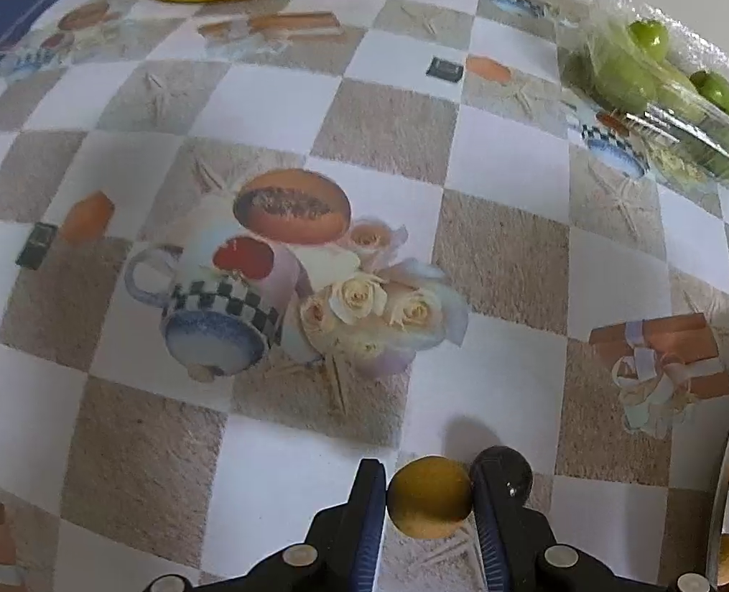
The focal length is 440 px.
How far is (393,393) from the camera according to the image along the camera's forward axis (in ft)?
0.548

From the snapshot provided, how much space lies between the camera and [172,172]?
0.198 metres

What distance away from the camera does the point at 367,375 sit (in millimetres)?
169

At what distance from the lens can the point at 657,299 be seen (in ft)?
0.644

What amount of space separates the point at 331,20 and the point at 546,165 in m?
0.174

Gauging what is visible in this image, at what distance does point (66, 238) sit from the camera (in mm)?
181

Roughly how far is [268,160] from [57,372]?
137mm

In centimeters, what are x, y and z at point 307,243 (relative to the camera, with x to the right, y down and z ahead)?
(-2.5, -2.3, 18.9)

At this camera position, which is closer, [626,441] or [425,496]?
[425,496]

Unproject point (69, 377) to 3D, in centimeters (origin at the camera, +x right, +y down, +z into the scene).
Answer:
(-12.9, 2.9, 15.7)

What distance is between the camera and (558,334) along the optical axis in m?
0.183

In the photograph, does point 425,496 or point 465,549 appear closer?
point 425,496

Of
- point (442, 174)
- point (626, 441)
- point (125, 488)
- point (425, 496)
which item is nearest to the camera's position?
point (425, 496)

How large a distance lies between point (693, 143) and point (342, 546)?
320mm

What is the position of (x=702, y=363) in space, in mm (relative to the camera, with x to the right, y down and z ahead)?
(181, 31, 185)

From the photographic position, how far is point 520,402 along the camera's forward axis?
0.169 metres

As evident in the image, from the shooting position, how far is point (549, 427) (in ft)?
0.545

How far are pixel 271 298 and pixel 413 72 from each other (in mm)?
162

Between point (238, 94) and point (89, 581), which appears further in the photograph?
point (238, 94)

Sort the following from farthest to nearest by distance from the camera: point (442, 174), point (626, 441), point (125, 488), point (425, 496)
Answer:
point (442, 174) > point (626, 441) > point (125, 488) > point (425, 496)

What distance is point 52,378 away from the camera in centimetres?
15.6

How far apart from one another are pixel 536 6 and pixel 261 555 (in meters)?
0.430

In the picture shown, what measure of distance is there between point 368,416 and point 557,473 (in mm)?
83
